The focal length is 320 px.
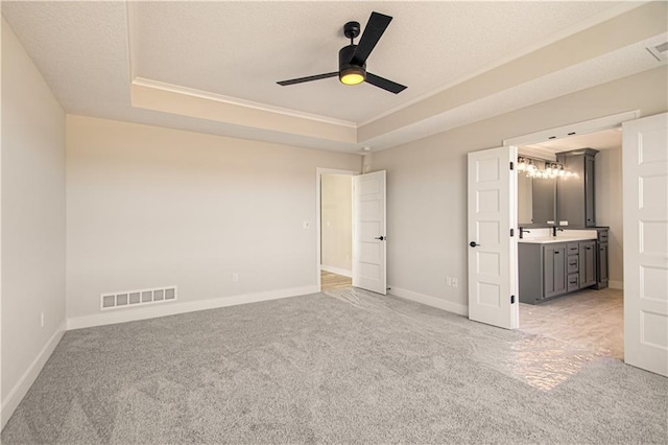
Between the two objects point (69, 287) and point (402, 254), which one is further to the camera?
point (402, 254)

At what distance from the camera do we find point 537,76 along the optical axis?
9.21ft

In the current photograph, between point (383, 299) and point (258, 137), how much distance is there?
3.13 m

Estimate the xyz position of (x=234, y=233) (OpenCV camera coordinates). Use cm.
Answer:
(-148, 16, 476)

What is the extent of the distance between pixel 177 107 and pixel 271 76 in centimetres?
120

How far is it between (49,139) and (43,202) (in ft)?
2.11

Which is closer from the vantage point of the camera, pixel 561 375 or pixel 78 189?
pixel 561 375

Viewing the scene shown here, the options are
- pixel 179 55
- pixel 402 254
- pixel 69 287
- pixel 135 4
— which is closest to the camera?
pixel 135 4

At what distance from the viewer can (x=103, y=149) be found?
12.7 ft

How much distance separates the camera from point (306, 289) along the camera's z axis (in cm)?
538

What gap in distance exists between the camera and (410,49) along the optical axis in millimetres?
2871

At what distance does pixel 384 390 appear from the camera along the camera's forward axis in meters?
2.35

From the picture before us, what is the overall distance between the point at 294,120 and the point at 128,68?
86.2 inches

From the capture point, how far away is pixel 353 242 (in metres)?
6.05

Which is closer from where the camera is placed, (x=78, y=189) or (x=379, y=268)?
(x=78, y=189)

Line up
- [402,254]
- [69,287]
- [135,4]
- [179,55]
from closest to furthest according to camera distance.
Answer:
1. [135,4]
2. [179,55]
3. [69,287]
4. [402,254]

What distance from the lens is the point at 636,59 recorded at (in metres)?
2.49

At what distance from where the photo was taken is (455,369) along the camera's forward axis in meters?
2.67

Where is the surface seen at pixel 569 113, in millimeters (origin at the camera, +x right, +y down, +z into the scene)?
(2319, -1075, 3156)

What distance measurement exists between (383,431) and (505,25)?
3.03 m

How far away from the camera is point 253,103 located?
4156mm

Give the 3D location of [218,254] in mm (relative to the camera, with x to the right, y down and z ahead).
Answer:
(-1667, 460, 4629)

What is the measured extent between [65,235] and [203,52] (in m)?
2.62
